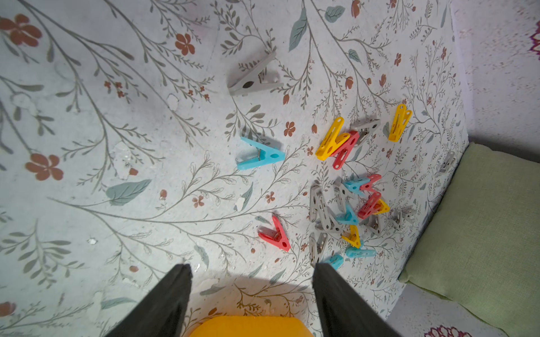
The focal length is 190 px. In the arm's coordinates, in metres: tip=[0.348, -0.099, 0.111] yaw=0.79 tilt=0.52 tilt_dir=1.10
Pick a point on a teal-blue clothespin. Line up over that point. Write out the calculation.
Teal-blue clothespin: at (270, 155)
Where the gripper would land: (204, 190)
Gap right in the image ~ 0.069 m
Gap up in the image ~ 0.028 m
Image right, in the arm's axes = (cos(yaw), sin(yaw)) = (cos(0.79), sin(0.79)) = (0.704, 0.710)
Image up, in the arm's axes = (-sin(yaw), cos(yaw)) = (-0.710, 0.704)
Move = gap right * image right + gap up * image up = 0.069 * (0.704, 0.710) + 0.028 * (-0.710, 0.704) = (0.029, 0.069) m
Goal = tip + move = (0.348, -0.099) + (0.029, 0.069) = (0.377, -0.030) m
Length of the move = sqrt(0.029**2 + 0.069**2) = 0.075 m
Lined up to begin with (within 0.02 m)? 0.075 >= 0.02, so no
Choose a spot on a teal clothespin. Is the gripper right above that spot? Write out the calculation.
Teal clothespin: at (353, 252)
Where the gripper would land: (204, 190)
Gap right in the image ~ 0.256 m
Gap up in the image ~ -0.172 m
Image right, in the arm's axes = (cos(yaw), sin(yaw)) = (cos(0.79), sin(0.79)) = (0.704, 0.710)
Image up, in the arm's axes = (-sin(yaw), cos(yaw)) = (-0.710, 0.704)
Move = gap right * image right + gap up * image up = 0.256 * (0.704, 0.710) + (-0.172) * (-0.710, 0.704) = (0.302, 0.061) m
Goal = tip + move = (0.348, -0.099) + (0.302, 0.061) = (0.650, -0.038) m
Length of the move = sqrt(0.302**2 + 0.061**2) = 0.308 m
Lined up (within 0.02 m)? 0.308 >= 0.02, so no
